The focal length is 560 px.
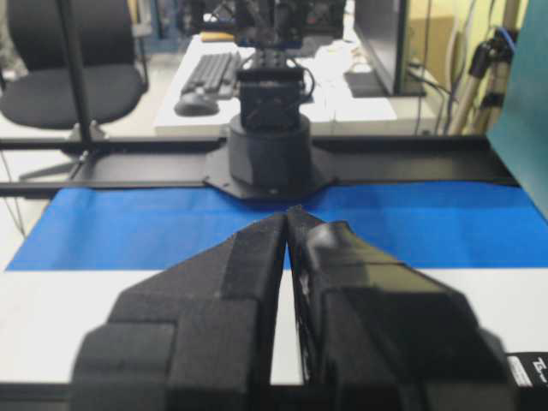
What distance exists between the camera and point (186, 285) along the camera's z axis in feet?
0.302

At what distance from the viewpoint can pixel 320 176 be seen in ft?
2.638

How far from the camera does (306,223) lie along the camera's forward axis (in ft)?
0.452

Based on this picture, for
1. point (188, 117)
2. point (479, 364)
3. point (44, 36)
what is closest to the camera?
point (479, 364)

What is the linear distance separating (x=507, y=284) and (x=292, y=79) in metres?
0.353

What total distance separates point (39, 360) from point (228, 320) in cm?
38.9

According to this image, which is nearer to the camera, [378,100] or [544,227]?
[544,227]

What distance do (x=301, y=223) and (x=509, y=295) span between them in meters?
0.403

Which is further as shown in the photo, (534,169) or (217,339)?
(534,169)

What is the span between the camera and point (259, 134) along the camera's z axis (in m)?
0.725

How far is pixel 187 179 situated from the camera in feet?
2.753

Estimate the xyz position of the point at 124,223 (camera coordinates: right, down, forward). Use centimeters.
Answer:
(-19.2, 1.2, 73.4)

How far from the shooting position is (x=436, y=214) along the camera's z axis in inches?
29.65

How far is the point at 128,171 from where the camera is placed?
860 mm

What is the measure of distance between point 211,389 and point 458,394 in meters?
0.033

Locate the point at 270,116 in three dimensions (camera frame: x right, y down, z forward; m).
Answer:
(-0.001, -0.125, 0.717)

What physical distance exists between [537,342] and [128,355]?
0.429m

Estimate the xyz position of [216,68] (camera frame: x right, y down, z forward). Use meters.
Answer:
(-0.138, -0.370, 1.414)

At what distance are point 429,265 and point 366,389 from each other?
598 millimetres

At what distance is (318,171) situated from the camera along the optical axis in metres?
0.818

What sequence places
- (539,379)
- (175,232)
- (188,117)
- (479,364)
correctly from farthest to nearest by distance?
(188,117) > (175,232) > (539,379) > (479,364)

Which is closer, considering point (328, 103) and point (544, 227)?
point (544, 227)

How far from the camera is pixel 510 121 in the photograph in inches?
31.85
